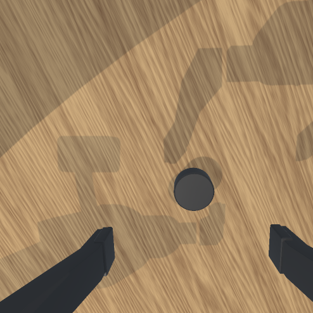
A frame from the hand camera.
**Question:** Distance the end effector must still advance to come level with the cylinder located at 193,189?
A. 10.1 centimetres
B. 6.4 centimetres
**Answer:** B. 6.4 centimetres

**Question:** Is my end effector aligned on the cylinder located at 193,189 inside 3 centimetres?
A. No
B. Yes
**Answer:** B. Yes

